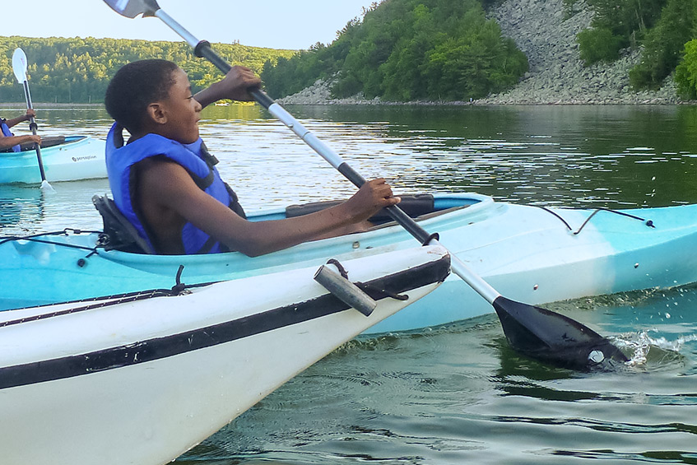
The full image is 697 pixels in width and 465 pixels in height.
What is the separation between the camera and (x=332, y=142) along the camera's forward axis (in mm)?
23056

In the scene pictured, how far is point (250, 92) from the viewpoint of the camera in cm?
454

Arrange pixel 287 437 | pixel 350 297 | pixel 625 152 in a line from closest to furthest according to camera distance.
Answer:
pixel 350 297 < pixel 287 437 < pixel 625 152

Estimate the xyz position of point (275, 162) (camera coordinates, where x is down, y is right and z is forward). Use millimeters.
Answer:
(-1405, -1472, 16910)

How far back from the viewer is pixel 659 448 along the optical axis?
3213mm

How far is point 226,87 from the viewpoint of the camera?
452 centimetres

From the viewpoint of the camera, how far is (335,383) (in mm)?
4047

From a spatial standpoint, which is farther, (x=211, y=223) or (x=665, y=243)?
(x=665, y=243)

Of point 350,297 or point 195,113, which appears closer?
point 350,297

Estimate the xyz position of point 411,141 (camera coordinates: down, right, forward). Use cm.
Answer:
(-240, 165, 2244)

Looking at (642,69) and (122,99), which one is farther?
(642,69)

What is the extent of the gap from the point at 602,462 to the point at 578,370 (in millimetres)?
1023

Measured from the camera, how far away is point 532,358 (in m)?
4.16

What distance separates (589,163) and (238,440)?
1203 cm

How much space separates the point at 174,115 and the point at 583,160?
12.4 m

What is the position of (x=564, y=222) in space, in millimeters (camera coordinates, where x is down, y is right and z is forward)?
(-62, 1330, 5284)

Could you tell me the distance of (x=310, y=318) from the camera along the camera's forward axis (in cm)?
256

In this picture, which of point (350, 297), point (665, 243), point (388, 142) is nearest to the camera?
point (350, 297)

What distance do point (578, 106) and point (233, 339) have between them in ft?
185

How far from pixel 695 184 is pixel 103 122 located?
118 ft

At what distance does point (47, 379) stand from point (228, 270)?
1729mm

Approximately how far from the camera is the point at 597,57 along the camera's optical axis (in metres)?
78.5

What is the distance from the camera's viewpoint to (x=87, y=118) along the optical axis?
5071 centimetres
